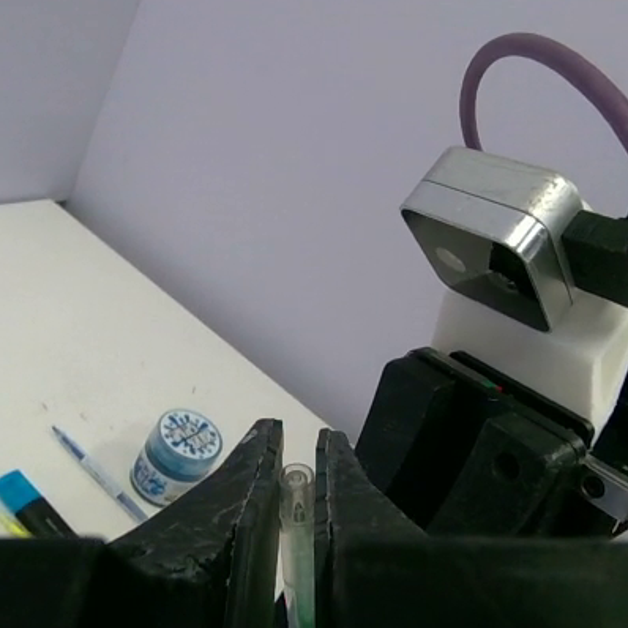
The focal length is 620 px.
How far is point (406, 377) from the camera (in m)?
0.178
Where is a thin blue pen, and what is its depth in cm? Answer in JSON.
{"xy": [95, 471], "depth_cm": 56.2}
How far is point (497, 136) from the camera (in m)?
0.661
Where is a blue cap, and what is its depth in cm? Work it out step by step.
Pixel: (11, 486)
Edges: (5, 473), (25, 506)
Apparent size = sqrt((25 - 5)^2 + (506 - 473)^2) = 39 px
Actual size: about 3.2 cm
Distance = focal length * actual size / apparent size = 620 * 3.2 / 39 = 50.9 cm
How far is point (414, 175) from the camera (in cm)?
71.0
